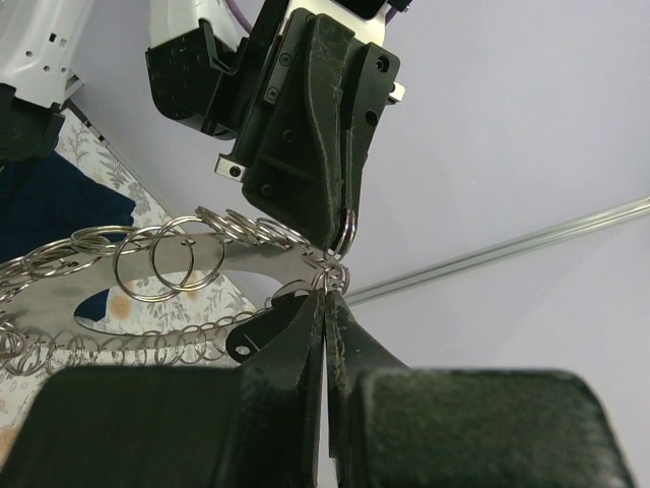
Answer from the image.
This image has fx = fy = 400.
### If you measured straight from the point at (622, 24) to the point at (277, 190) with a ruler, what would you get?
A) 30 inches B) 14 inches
A

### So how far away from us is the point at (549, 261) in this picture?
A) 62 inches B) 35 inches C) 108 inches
B

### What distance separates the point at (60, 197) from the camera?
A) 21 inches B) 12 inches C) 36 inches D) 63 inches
A

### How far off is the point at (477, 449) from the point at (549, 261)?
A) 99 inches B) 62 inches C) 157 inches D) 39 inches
D

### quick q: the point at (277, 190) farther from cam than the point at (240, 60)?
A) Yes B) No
B

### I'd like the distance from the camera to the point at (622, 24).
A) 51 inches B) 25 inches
B

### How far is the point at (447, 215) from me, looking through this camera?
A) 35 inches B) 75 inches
A

